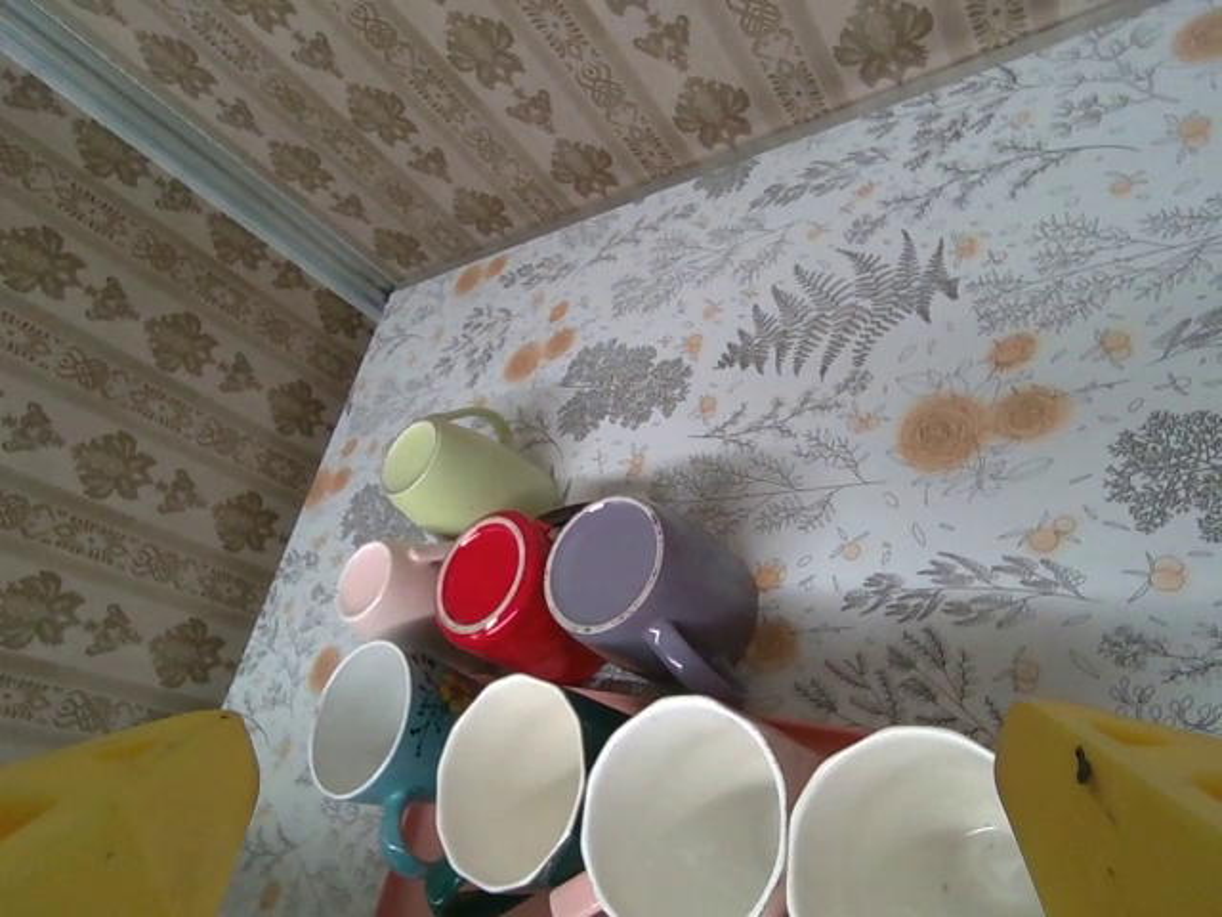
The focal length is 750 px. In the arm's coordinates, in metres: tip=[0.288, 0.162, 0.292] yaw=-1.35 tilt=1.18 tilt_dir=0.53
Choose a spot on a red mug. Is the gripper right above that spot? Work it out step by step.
Red mug: pixel (493, 616)
Going straight down, the gripper lands at: (1063, 907)
Gap right in the image: about -0.217 m
Gap up in the image: about 0.144 m
Image right, in the arm's axes = (cos(yaw), sin(yaw)) = (cos(-1.35), sin(-1.35)) = (0.219, -0.976)
Image up, in the arm's axes = (-sin(yaw), cos(yaw)) = (0.976, 0.219)
Move = gap right * image right + gap up * image up = -0.217 * (0.219, -0.976) + 0.144 * (0.976, 0.219) = (0.093, 0.243) m
Goal = tip + move = (0.288, 0.162) + (0.093, 0.243) = (0.381, 0.405) m
Length of the move = sqrt(0.093^2 + 0.243^2) = 0.260 m
Lined up (within 0.02 m)? 0.260 >= 0.02, so no
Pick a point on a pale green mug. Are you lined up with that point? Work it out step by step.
Pale green mug: pixel (447, 476)
Going straight down, the gripper lands at: (1063, 907)
Gap right in the image: about -0.258 m
Gap up in the image: about 0.248 m
Image right, in the arm's axes = (cos(yaw), sin(yaw)) = (cos(-1.35), sin(-1.35)) = (0.219, -0.976)
Image up, in the arm's axes = (-sin(yaw), cos(yaw)) = (0.976, 0.219)
Move = gap right * image right + gap up * image up = -0.258 * (0.219, -0.976) + 0.248 * (0.976, 0.219) = (0.186, 0.306) m
Goal = tip + move = (0.288, 0.162) + (0.186, 0.306) = (0.474, 0.468) m
Length of the move = sqrt(0.186^2 + 0.306^2) = 0.358 m
Lined up (within 0.02 m)? 0.358 >= 0.02, so no
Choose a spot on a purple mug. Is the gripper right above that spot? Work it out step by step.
Purple mug: pixel (638, 581)
Going straight down, the gripper lands at: (1063, 907)
Gap right in the image: about -0.123 m
Gap up in the image: about 0.136 m
Image right, in the arm's axes = (cos(yaw), sin(yaw)) = (cos(-1.35), sin(-1.35)) = (0.219, -0.976)
Image up, in the arm's axes = (-sin(yaw), cos(yaw)) = (0.976, 0.219)
Move = gap right * image right + gap up * image up = -0.123 * (0.219, -0.976) + 0.136 * (0.976, 0.219) = (0.106, 0.150) m
Goal = tip + move = (0.288, 0.162) + (0.106, 0.150) = (0.394, 0.312) m
Length of the move = sqrt(0.106^2 + 0.150^2) = 0.184 m
Lined up (within 0.02 m)? 0.184 >= 0.02, so no
